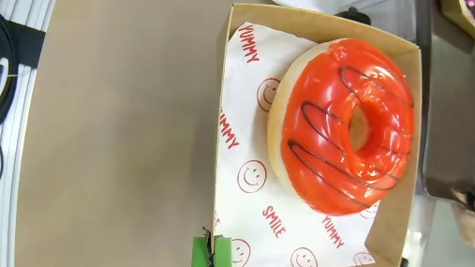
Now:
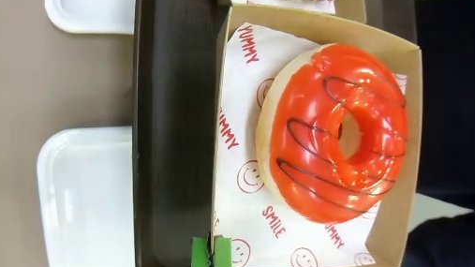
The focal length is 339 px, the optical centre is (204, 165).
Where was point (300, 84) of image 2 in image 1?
moved
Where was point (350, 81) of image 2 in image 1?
moved
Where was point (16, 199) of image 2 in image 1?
[195, 130]
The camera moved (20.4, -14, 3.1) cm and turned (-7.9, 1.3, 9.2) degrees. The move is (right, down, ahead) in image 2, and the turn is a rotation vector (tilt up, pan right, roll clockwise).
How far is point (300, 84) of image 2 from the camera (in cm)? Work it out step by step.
Same point in image 1: it moved, so can't triangulate
Estimated depth: about 15.9 cm
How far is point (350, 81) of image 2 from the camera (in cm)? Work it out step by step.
Same point in image 1: it moved, so can't triangulate
Estimated depth: about 16.1 cm
